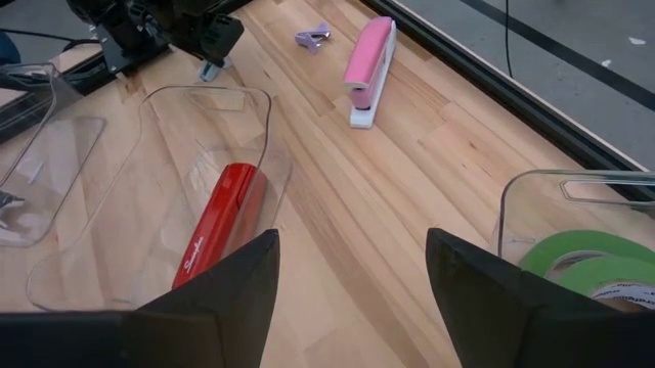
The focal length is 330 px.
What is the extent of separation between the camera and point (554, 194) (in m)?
0.334

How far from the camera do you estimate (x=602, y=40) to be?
1.427m

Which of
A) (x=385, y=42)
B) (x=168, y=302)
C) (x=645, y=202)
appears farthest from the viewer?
(x=385, y=42)

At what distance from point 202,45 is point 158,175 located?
0.188 meters

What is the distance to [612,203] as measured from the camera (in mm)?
318

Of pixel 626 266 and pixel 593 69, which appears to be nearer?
pixel 626 266

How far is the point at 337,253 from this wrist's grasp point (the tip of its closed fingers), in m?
0.251

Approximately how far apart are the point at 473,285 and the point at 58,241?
0.545 meters

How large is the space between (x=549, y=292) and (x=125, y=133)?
0.594 metres

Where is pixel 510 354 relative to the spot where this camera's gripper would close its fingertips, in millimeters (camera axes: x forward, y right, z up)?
(-44, 26, -15)

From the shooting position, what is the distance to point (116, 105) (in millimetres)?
565

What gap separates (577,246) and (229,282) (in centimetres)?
31.9

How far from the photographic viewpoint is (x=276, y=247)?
0.095 m

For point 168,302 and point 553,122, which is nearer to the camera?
point 168,302

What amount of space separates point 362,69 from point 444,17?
1642 mm

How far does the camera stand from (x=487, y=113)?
0.396 metres

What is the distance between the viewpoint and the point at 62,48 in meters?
0.713

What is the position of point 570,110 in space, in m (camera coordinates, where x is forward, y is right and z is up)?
(1.296, 0.972, 0.296)

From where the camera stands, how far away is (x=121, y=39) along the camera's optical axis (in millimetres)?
568

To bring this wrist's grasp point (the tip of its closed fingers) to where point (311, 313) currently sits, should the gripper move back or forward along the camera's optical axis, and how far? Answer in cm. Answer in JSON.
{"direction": "forward", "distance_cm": 22.1}

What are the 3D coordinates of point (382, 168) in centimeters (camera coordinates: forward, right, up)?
(39.2, 6.8, 2.1)

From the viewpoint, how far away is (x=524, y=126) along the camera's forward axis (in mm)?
377

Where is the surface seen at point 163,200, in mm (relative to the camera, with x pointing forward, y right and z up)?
(442, -216, -20)

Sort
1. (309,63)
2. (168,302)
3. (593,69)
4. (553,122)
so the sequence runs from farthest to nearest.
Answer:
1. (593,69)
2. (309,63)
3. (553,122)
4. (168,302)

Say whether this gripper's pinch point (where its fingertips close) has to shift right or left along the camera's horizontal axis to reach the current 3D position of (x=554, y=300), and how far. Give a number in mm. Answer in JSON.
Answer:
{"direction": "right", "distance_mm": 32}

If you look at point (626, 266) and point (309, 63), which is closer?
point (626, 266)

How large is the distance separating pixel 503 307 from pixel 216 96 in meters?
0.522
